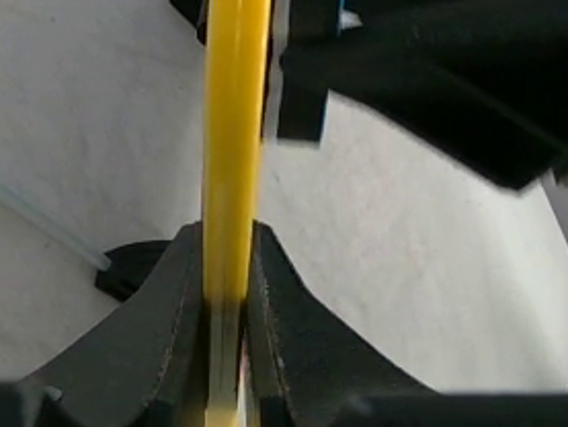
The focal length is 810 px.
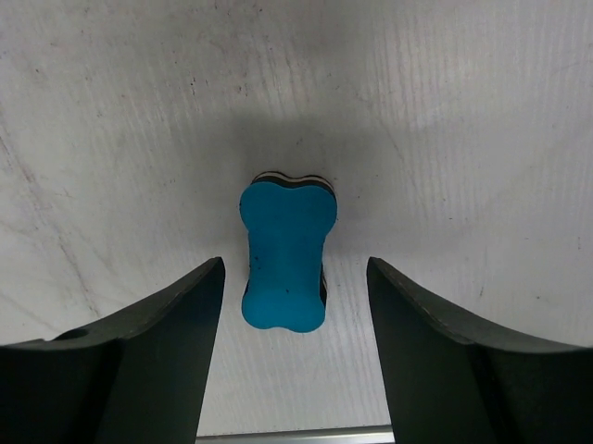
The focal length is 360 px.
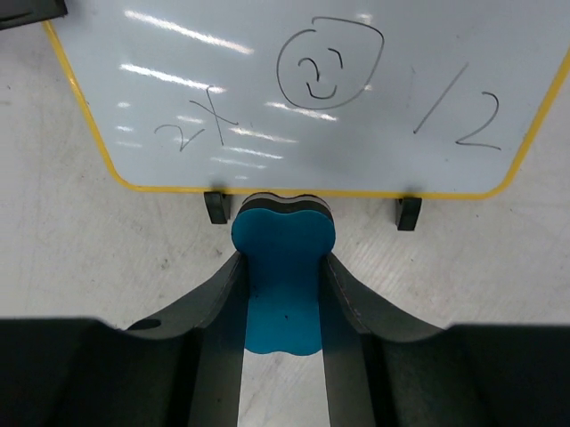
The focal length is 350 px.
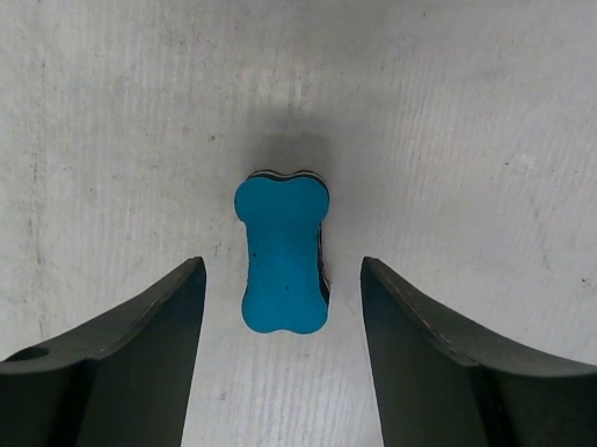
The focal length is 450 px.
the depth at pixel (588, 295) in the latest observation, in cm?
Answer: 21.8
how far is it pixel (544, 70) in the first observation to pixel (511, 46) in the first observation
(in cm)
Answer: 1.3
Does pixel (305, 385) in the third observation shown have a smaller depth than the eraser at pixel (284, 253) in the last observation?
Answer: no
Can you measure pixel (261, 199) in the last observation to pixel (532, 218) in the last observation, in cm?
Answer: 12.5
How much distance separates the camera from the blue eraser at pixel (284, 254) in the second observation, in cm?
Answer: 15.4
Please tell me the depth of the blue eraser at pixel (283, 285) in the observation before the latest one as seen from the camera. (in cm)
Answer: 14.4
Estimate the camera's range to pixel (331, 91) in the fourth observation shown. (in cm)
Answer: 20.0
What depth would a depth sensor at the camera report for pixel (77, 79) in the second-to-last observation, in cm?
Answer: 22.2
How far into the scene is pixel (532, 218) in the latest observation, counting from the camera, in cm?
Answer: 20.9
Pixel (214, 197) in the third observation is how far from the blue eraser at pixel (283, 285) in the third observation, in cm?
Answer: 14.0
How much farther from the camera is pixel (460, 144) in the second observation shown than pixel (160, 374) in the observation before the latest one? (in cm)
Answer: 10.1
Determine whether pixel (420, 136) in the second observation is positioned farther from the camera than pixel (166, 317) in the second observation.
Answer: yes
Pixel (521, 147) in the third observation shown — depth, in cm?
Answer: 23.8
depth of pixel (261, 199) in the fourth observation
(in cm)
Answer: 19.0
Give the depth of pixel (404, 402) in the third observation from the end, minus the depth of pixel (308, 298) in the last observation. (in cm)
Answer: -10.1
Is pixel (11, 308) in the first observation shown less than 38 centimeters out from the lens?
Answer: yes
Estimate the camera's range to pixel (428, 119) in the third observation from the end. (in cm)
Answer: 15.1
